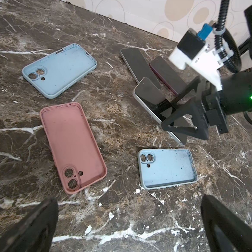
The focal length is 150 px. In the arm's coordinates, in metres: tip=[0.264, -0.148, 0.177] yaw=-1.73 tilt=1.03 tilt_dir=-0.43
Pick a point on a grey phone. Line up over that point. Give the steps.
Grey phone: at (137, 61)
Going straight down, the gripper lands at: (83, 209)
Error right in the picture ≈ 0.100 m
Error up in the picture ≈ 0.351 m
Picture right, in the arm's axes = (cos(yaw), sin(yaw)) = (cos(-1.73), sin(-1.73)) = (-0.159, -0.987)
Picture up, in the arm's axes = (-sin(yaw), cos(yaw)) = (0.987, -0.159)
Move = error right · picture right + error up · picture up = 0.100 · (-0.159, -0.987) + 0.351 · (0.987, -0.159) = (0.331, -0.155) m
New position = tip + move = (0.264, -0.148) + (0.331, -0.155) = (0.595, -0.303) m
Length of the move = √(0.331² + (-0.155)²) = 0.365 m
Already lined up (within 0.02 m)? 0.365 ≥ 0.02, so no
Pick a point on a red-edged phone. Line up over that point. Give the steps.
Red-edged phone: at (166, 72)
Going straight down, the gripper lands at: (83, 209)
Error right in the picture ≈ 0.203 m
Error up in the picture ≈ 0.356 m
Picture right, in the arm's axes = (cos(yaw), sin(yaw)) = (cos(-1.73), sin(-1.73)) = (-0.159, -0.987)
Picture up, in the arm's axes = (-sin(yaw), cos(yaw)) = (0.987, -0.159)
Move = error right · picture right + error up · picture up = 0.203 · (-0.159, -0.987) + 0.356 · (0.987, -0.159) = (0.319, -0.257) m
New position = tip + move = (0.264, -0.148) + (0.319, -0.257) = (0.583, -0.405) m
Length of the move = √(0.319² + (-0.257)²) = 0.410 m
Already lined up (within 0.02 m)? 0.410 ≥ 0.02, so no
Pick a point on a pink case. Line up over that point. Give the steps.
Pink case: at (72, 145)
Going straight down, the gripper lands at: (83, 209)
Error right in the picture ≈ -0.032 m
Error up in the picture ≈ 0.093 m
Picture right, in the arm's axes = (cos(yaw), sin(yaw)) = (cos(-1.73), sin(-1.73)) = (-0.159, -0.987)
Picture up, in the arm's axes = (-sin(yaw), cos(yaw)) = (0.987, -0.159)
Move = error right · picture right + error up · picture up = -0.032 · (-0.159, -0.987) + 0.093 · (0.987, -0.159) = (0.097, 0.017) m
New position = tip + move = (0.264, -0.148) + (0.097, 0.017) = (0.361, -0.131) m
Length of the move = √(0.097² + 0.017²) = 0.098 m
Already lined up (within 0.02 m)? 0.098 ≥ 0.02, so no
